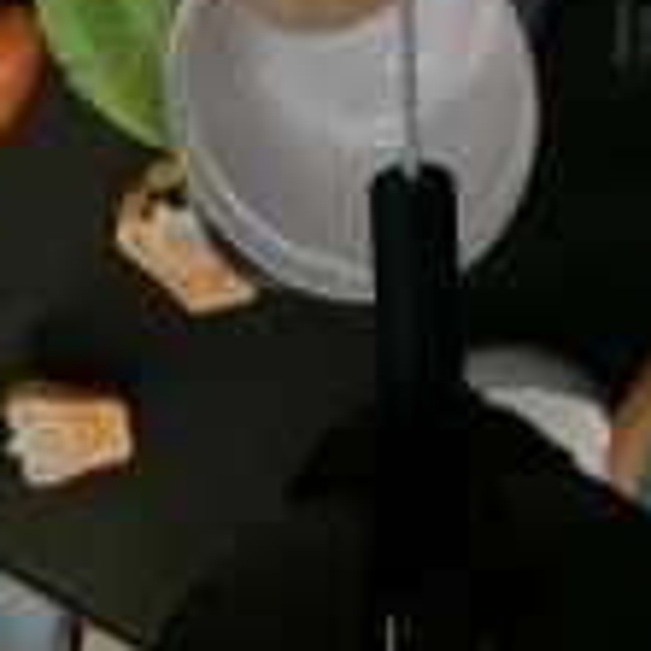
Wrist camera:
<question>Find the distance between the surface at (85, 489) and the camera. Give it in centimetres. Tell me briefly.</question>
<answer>The camera is separated from the surface at (85, 489) by 51.2 centimetres.</answer>
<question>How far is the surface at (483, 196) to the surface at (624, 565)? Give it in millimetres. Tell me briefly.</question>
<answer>The real-world distance between the surface at (483, 196) and the surface at (624, 565) is approximately 232 millimetres.</answer>
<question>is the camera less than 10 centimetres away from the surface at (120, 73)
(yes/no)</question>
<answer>no</answer>
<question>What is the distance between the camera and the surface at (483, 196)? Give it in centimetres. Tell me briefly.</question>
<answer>In camera coordinates, the surface at (483, 196) has a depth of 31.4 centimetres.</answer>
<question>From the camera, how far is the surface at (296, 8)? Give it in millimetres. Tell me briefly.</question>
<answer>The camera sees the surface at (296, 8) at a depth of 298 millimetres.</answer>
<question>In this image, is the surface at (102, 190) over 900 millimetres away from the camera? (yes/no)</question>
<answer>no</answer>
